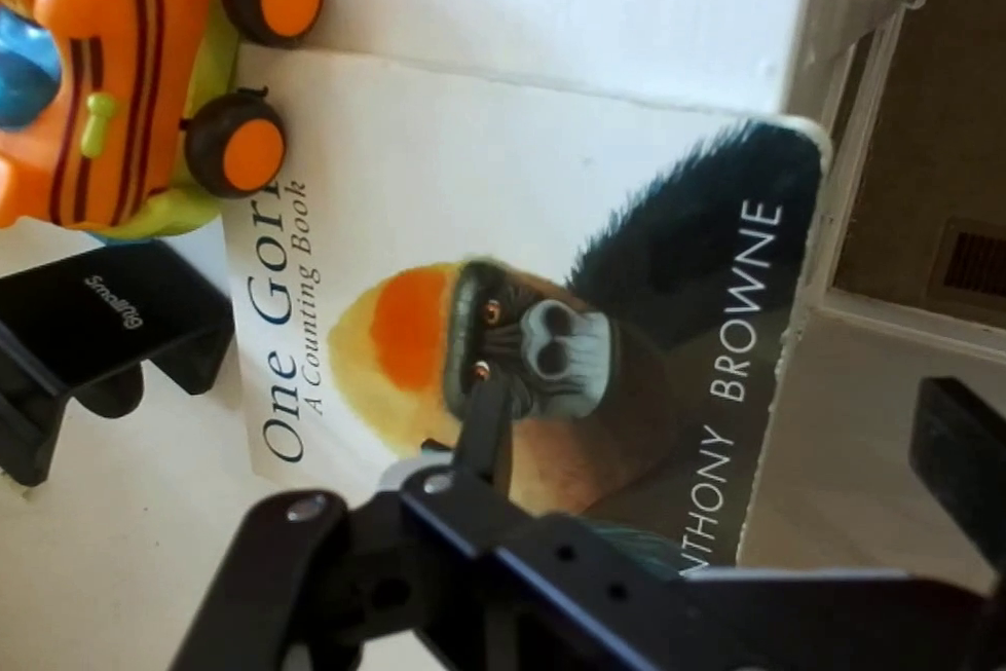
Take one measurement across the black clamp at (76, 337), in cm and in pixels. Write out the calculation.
Real size ≈ 5.9 cm
Edge pixels: (37, 267), (120, 416)
Apparent size = sqrt((120 - 37)^2 + (416 - 267)^2) = 171 px
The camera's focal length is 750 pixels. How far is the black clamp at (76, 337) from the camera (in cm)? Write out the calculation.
Distance from the camera = focal length * real size / apparent size = 750 * 5.9 / 171 = 25.9 cm
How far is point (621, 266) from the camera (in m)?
0.198
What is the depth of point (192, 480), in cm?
34.5
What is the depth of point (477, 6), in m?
0.198
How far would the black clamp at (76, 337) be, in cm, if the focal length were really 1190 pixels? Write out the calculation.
Distance from the camera = focal length * real size / apparent size = 1190 * 5.9 / 171 = 41.1 cm
